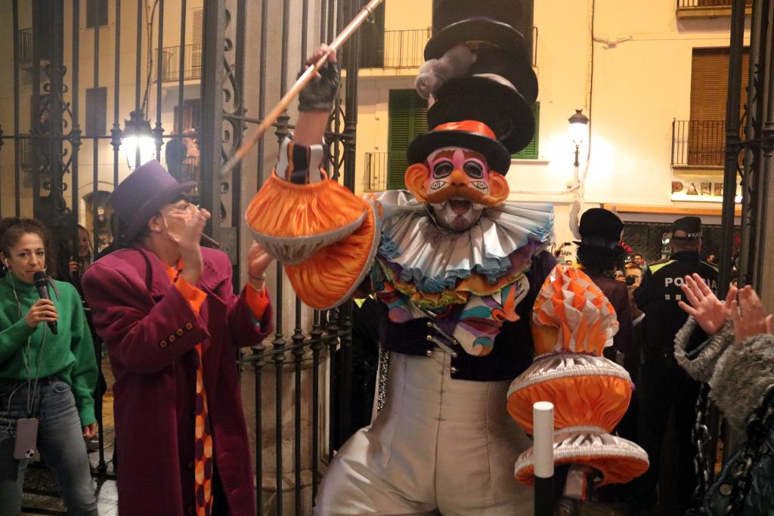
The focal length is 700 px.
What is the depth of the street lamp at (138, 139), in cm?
312.5
